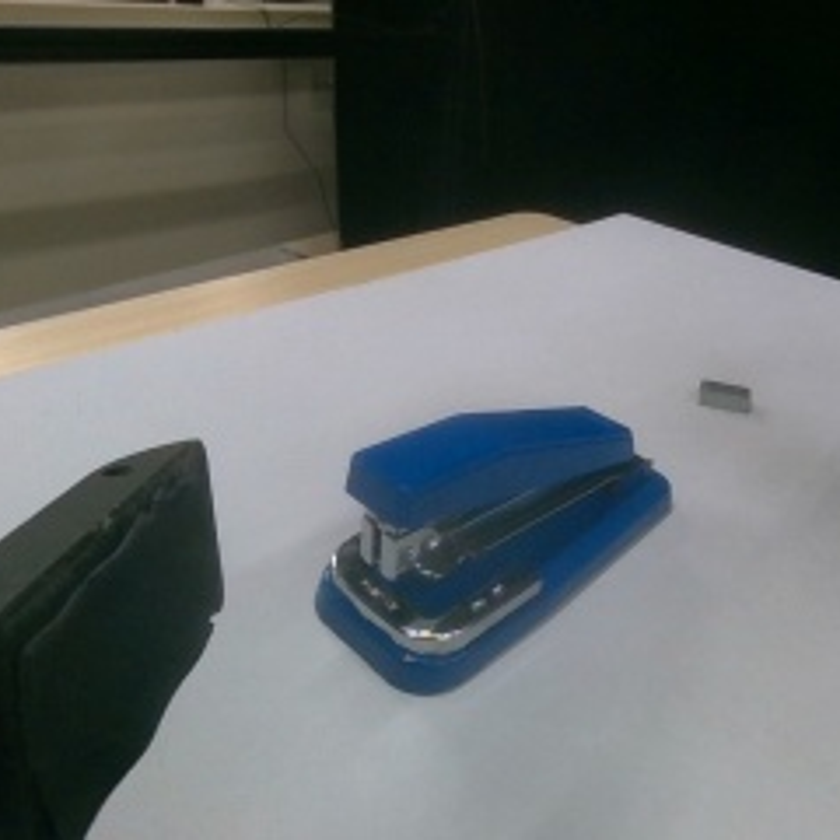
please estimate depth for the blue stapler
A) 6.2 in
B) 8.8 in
B) 8.8 in
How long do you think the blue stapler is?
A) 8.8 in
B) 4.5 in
B) 4.5 in
